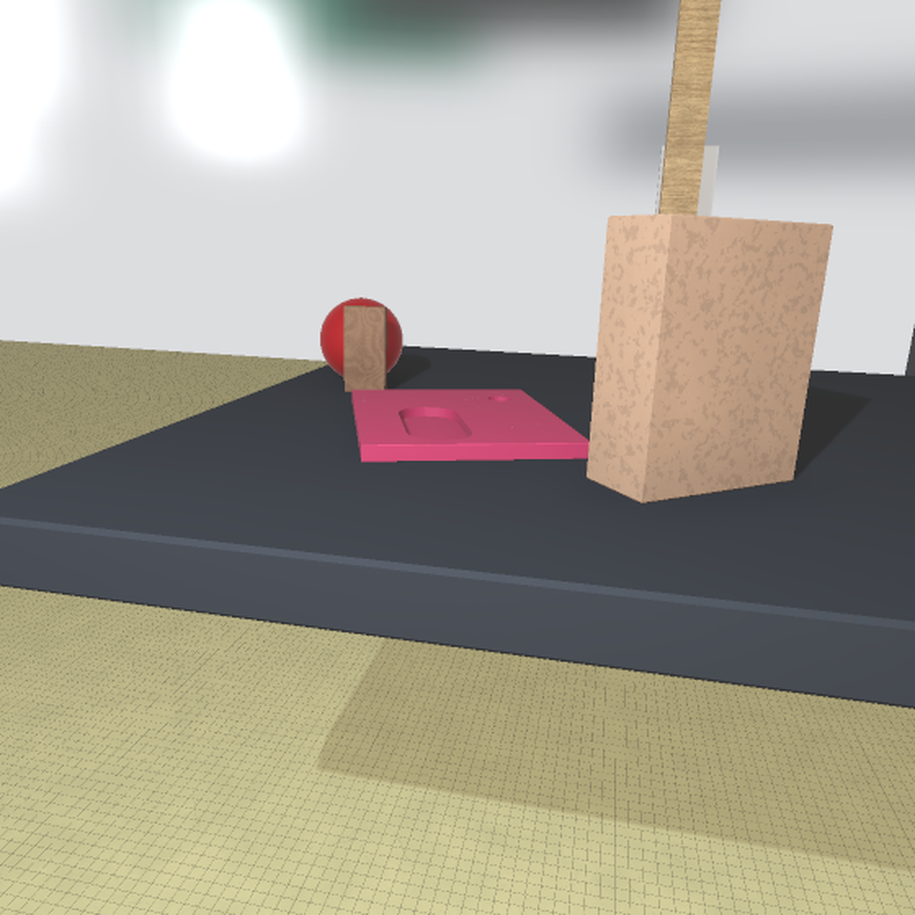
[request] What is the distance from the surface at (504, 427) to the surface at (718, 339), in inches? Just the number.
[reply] 5.5
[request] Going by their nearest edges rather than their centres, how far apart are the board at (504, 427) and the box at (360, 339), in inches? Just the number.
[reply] 1.1
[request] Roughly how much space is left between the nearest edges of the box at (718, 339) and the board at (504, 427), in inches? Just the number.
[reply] 1.2
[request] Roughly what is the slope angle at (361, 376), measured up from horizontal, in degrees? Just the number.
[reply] 90
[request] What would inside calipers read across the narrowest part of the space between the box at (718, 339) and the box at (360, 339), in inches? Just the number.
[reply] 9.2
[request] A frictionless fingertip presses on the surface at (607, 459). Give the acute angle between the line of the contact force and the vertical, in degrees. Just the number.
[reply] 90
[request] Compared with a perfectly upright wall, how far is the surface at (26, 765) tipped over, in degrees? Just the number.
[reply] 90
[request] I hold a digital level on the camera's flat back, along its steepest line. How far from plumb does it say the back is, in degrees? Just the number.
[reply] 16
